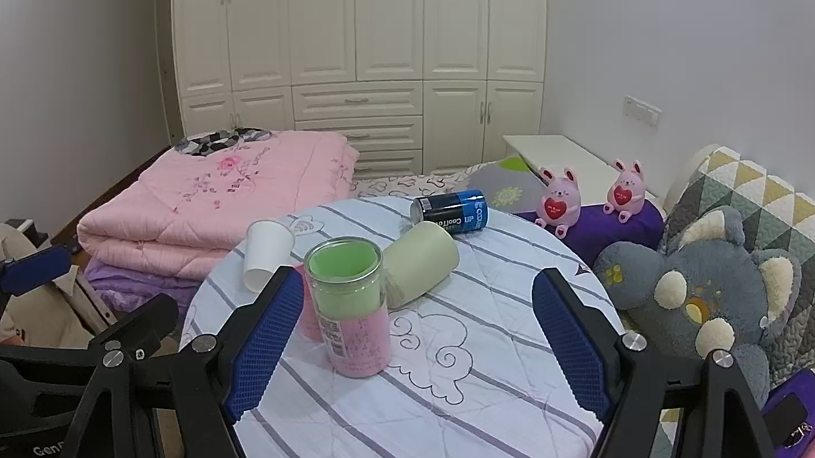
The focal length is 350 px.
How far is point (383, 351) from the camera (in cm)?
30.2
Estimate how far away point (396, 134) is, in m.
2.09
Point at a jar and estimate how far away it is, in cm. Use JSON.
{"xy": [349, 309], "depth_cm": 26.2}
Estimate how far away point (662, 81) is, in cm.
104.3
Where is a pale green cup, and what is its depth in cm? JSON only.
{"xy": [423, 263], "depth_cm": 39.9}
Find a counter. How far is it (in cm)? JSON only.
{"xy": [479, 417], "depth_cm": 25.7}
